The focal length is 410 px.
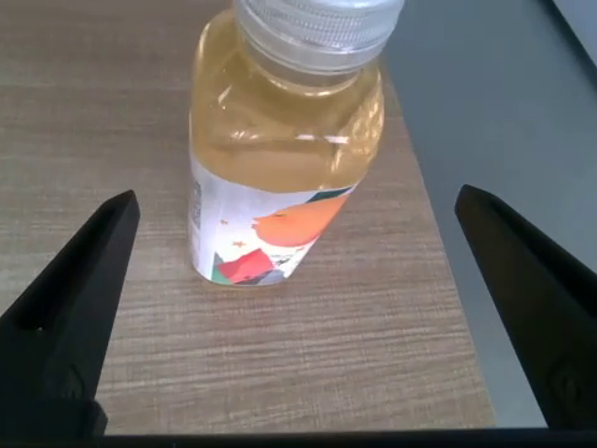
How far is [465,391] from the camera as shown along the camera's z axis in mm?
247

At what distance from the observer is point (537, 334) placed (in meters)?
0.09

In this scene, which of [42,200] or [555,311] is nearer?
[555,311]

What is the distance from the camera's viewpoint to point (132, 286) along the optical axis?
0.713ft

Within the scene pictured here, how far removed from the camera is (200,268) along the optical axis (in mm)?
209

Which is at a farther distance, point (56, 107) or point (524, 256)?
point (56, 107)

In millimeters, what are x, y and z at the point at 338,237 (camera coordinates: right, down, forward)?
(25, 8, 265)

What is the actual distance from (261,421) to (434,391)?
0.338 ft

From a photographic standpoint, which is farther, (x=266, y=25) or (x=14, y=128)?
(x=14, y=128)

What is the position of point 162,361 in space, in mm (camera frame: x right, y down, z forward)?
(-71, 72, 207)

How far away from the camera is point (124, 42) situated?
0.28 m

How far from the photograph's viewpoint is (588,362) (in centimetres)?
7.6

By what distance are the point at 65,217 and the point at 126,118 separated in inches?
3.04

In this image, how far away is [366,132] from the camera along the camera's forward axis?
12.5 cm

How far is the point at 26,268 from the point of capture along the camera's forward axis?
206 millimetres

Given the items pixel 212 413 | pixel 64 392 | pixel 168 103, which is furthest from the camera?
pixel 168 103

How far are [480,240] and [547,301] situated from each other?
0.03 metres

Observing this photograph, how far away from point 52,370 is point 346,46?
3.66 inches

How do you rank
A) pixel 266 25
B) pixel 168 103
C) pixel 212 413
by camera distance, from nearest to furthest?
pixel 266 25 → pixel 212 413 → pixel 168 103

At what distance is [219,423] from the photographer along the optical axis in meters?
0.20

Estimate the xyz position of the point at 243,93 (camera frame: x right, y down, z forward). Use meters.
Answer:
(-0.015, -0.036, 0.110)

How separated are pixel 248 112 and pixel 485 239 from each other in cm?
7.2

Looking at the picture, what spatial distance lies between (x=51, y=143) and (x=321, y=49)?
0.689ft
